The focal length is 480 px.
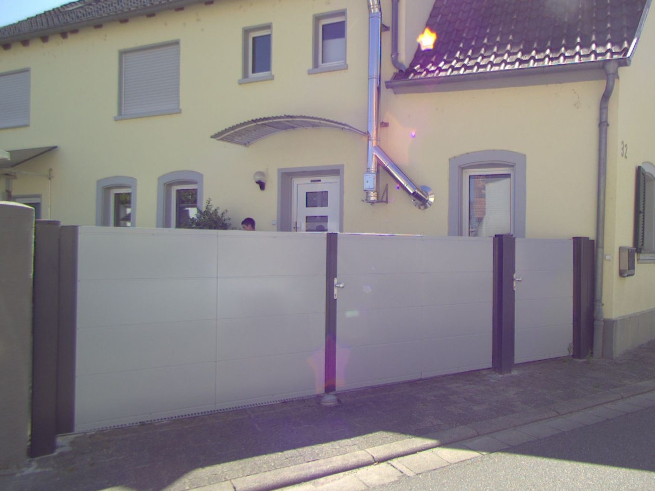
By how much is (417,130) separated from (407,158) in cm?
47

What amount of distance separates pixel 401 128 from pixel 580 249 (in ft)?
10.8

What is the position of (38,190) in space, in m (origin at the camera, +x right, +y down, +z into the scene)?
(-6.41, -1.19, 11.60)

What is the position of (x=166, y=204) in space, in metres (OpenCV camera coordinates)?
(-3.19, -0.79, 10.13)

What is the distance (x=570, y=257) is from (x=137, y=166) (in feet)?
27.3

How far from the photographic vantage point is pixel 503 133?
22.6ft

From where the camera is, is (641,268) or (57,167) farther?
(57,167)

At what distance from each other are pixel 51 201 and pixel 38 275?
28.7 ft

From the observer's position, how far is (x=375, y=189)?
25.7 ft

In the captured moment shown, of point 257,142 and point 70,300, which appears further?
point 257,142

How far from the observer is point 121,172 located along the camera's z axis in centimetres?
1048

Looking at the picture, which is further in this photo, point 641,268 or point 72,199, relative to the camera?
point 72,199

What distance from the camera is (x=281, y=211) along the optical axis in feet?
29.0

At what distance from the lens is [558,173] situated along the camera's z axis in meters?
6.58

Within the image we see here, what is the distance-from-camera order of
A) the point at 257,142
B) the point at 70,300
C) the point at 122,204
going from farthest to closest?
the point at 122,204
the point at 257,142
the point at 70,300

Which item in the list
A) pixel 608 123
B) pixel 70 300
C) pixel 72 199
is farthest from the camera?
pixel 72 199

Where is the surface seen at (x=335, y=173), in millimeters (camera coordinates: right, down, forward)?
(162, -1187, 8387)

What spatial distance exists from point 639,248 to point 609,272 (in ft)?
4.22

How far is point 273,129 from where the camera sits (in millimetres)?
8798

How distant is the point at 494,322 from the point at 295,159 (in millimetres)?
4540

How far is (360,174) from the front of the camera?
7.86 meters

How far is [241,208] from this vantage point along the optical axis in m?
9.10

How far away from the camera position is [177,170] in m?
9.81
